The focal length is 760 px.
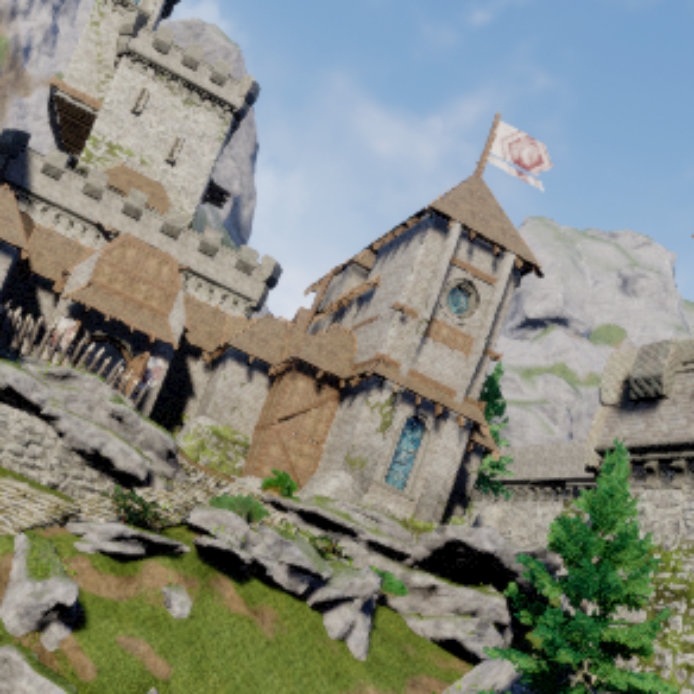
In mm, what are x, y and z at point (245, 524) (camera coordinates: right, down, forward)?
(-3610, 6269, 25824)

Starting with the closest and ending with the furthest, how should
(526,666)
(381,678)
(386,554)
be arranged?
(526,666), (381,678), (386,554)

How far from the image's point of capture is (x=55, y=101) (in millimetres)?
63000

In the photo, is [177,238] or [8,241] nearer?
[8,241]

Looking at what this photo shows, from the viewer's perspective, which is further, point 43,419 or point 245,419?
point 245,419

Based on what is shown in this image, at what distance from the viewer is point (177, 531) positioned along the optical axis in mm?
26165

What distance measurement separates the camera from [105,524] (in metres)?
23.5

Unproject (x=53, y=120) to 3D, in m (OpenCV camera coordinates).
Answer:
(-25.00, -18.58, 65.29)

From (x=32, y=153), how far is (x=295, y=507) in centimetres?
3411

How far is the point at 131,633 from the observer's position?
68.0ft

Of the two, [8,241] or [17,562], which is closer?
[17,562]

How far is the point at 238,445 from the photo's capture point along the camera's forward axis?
40315 millimetres

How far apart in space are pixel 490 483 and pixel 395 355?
459 inches

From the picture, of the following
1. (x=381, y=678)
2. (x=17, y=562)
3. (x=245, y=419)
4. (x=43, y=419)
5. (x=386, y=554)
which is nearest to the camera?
(x=17, y=562)

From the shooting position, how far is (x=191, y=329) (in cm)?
4403

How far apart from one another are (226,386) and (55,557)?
20518mm

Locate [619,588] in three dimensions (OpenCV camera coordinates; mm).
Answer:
(6258, 5760, 18163)

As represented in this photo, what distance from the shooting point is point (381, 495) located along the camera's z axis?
37.2 meters

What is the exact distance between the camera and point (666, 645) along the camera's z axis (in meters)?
20.8

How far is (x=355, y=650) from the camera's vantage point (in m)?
26.3

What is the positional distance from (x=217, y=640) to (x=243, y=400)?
65.4 ft

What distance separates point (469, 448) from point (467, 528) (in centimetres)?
943

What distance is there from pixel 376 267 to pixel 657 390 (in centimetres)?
2261
